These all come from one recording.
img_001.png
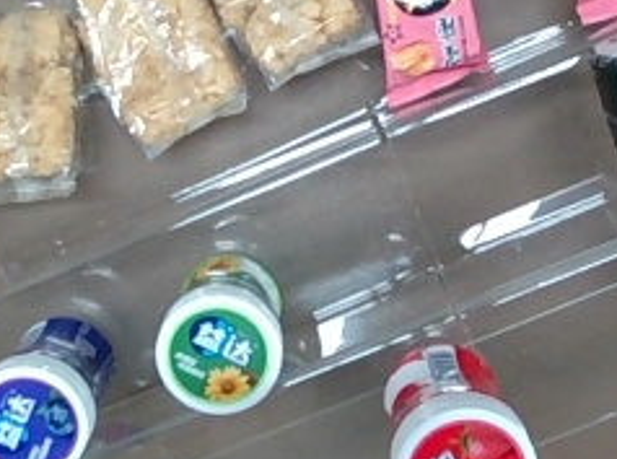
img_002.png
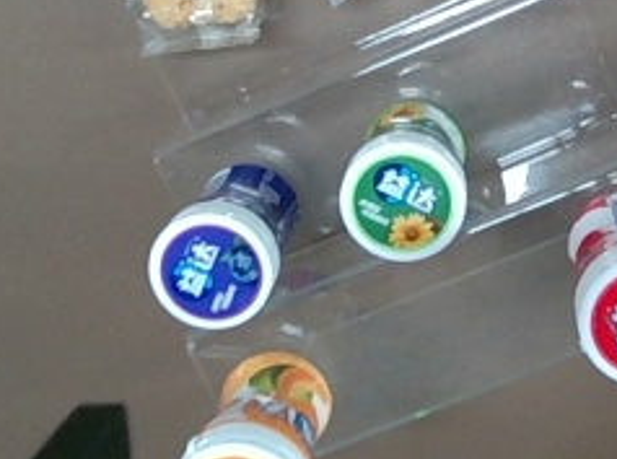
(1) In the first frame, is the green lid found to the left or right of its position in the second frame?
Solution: left
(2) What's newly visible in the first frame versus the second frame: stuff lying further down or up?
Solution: up
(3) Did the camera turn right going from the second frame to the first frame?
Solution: yes
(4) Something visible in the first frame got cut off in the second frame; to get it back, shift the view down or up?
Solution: up
